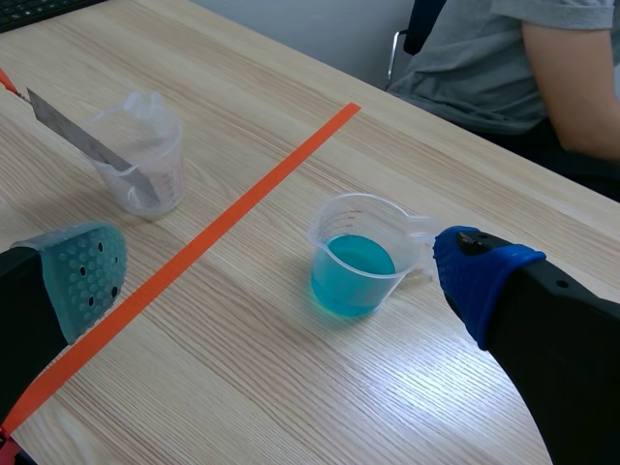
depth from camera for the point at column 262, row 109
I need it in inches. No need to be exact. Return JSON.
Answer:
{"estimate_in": 21}
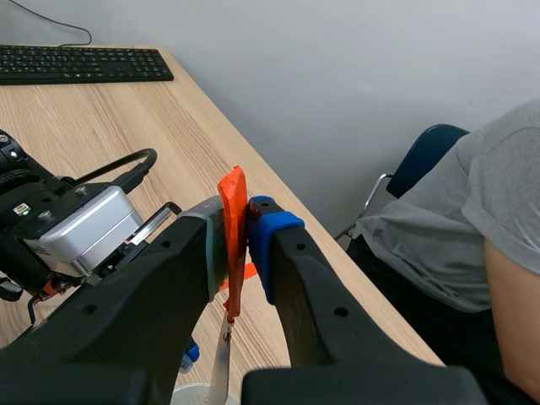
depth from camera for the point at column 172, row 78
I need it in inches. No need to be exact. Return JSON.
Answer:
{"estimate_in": 29}
